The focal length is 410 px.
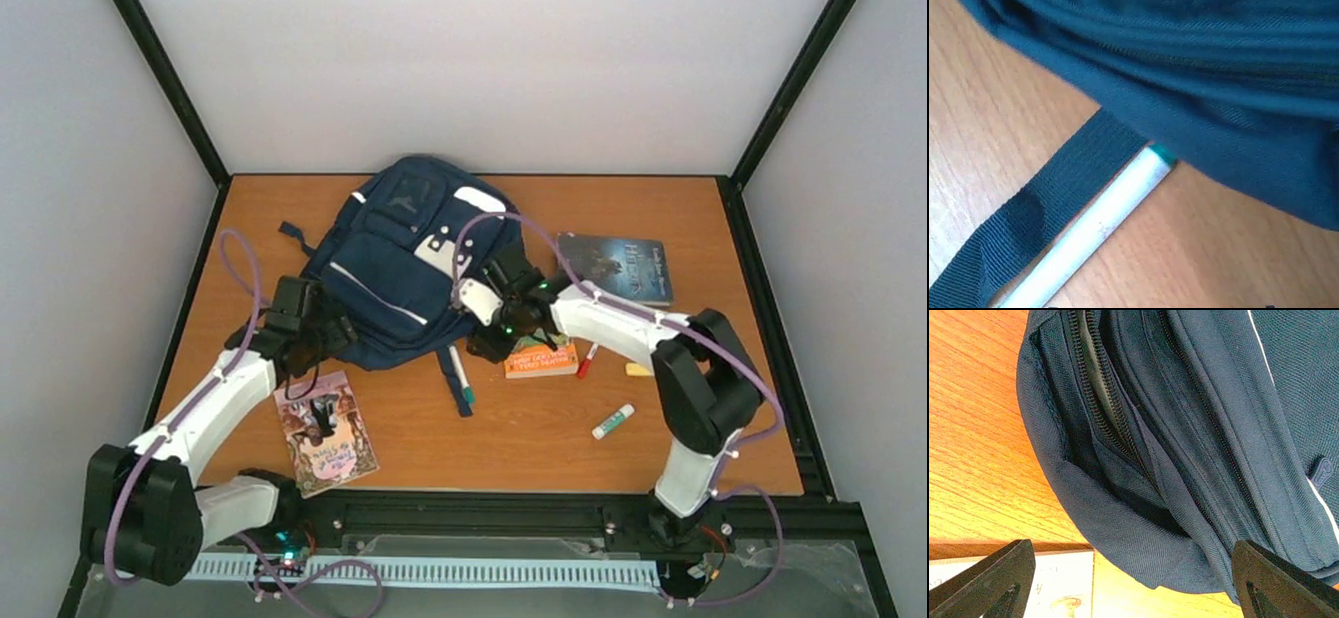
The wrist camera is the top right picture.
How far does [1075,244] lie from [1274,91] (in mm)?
92

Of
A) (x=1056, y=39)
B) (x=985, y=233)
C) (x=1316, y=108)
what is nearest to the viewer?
(x=1316, y=108)

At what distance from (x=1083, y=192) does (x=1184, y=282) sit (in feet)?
0.176

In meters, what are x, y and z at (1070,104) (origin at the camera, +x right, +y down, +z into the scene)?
(-0.026, -0.020, 0.170)

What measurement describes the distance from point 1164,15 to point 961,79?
0.099 meters

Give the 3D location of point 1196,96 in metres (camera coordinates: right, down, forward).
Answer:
(0.020, -0.018, 0.130)

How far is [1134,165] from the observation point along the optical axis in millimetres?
160

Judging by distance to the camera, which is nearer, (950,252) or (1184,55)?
(1184,55)

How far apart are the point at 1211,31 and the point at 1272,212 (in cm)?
7.5

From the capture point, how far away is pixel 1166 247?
0.158 m

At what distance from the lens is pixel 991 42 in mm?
178

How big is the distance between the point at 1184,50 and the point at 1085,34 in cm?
3.3

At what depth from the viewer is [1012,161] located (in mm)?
171

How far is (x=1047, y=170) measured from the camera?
168mm

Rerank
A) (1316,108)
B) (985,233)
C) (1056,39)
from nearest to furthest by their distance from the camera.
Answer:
(1316,108), (1056,39), (985,233)

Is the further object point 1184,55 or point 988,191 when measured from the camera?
point 988,191

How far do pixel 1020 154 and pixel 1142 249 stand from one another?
6.3 cm

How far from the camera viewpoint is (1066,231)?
0.547ft

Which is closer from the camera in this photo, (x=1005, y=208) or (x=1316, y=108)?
(x=1316, y=108)

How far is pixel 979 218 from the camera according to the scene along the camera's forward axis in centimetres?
16.9

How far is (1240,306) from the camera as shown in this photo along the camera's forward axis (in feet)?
0.498

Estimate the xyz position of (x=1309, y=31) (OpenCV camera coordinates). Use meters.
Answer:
(0.047, -0.033, 0.110)

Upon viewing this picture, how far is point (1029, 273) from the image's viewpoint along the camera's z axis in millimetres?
163
